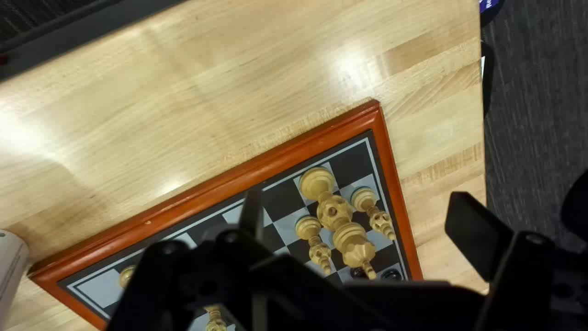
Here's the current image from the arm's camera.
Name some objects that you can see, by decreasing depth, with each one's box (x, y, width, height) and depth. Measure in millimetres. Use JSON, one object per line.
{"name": "black chess piece", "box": [350, 267, 18, 12], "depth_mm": 420}
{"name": "beige chess piece", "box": [351, 187, 45, 53], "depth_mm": 360}
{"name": "beige chess piece", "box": [295, 216, 37, 59], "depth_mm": 356}
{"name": "wooden chess board", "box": [29, 101, 393, 227], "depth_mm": 339}
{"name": "beige chess piece", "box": [300, 167, 76, 112], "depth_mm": 295}

